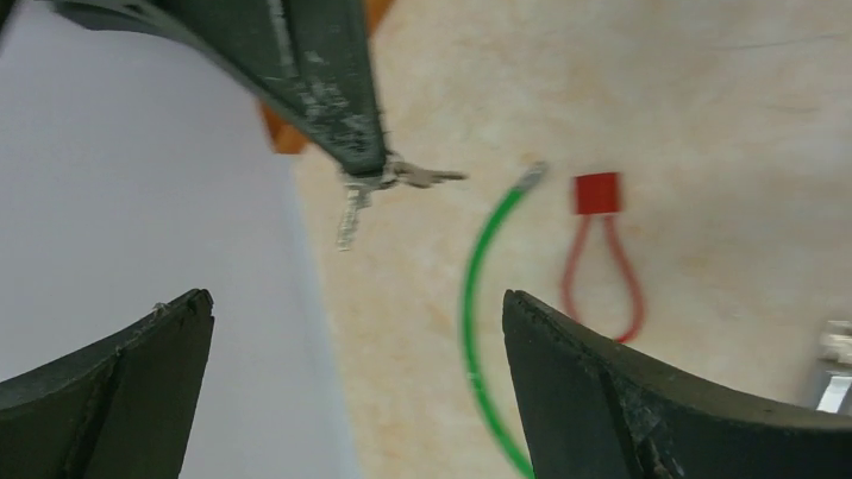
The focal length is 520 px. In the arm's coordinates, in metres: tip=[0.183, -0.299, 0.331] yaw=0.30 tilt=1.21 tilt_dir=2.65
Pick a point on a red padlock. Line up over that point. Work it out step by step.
Red padlock: at (599, 191)
Where the gripper would land: (827, 240)
Gap right in the image ≈ -0.128 m
Gap up in the image ≈ 0.024 m
Image right, in the arm's axes = (cos(yaw), sin(yaw)) = (cos(0.30), sin(0.30)) = (0.955, 0.296)
Image up, in the arm's axes = (-sin(yaw), cos(yaw)) = (-0.296, 0.955)
Move = gap right * image right + gap up * image up = -0.128 * (0.955, 0.296) + 0.024 * (-0.296, 0.955) = (-0.129, -0.015) m
Target = tip + move = (0.183, -0.299) + (-0.129, -0.015) = (0.054, -0.314) m
Length of the move = sqrt((-0.129)^2 + (-0.015)^2) = 0.130 m
Lined up before the move (within 0.02 m)? 0.130 >= 0.02, so no
